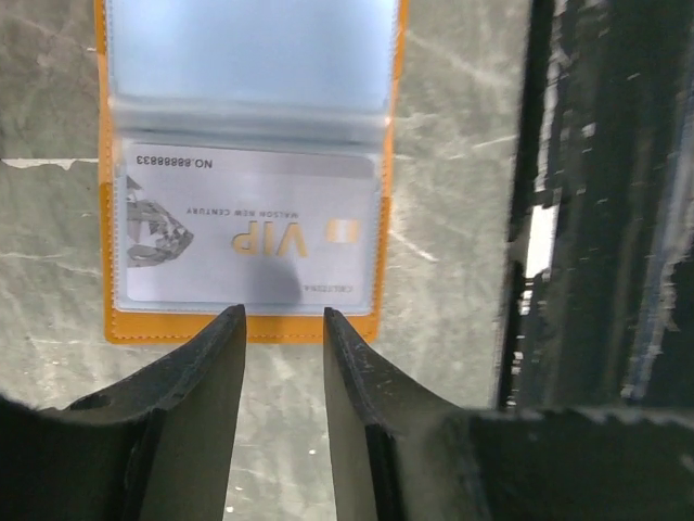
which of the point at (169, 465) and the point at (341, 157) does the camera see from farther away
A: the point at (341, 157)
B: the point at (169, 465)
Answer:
A: the point at (341, 157)
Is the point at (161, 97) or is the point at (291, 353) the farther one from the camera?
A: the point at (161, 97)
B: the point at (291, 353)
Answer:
B: the point at (291, 353)
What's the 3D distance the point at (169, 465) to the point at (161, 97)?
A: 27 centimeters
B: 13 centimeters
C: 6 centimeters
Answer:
B: 13 centimeters
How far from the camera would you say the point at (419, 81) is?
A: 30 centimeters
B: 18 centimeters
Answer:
B: 18 centimeters
